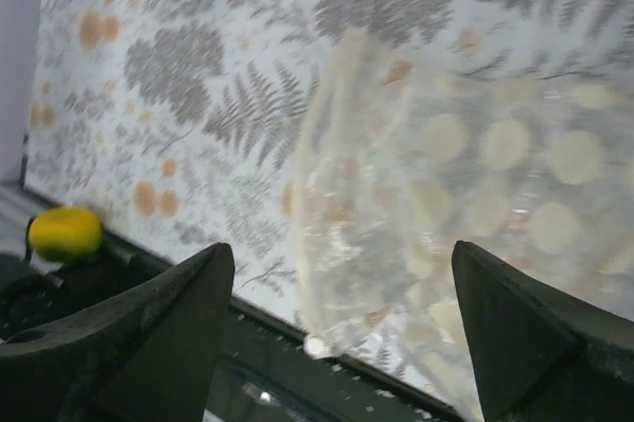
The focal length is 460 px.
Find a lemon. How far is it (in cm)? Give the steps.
Position in the image: (67, 229)
Opposite edges: (65, 207), (65, 262)
Span in pixels = 262 − 207 = 55 px
True span ≈ 6.5 cm
Depth = focal length × true span / span in pixels = 460 × 6.5 / 55 = 54.4 cm
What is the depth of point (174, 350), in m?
0.100
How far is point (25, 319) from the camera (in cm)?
43.6
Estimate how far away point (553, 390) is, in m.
0.079
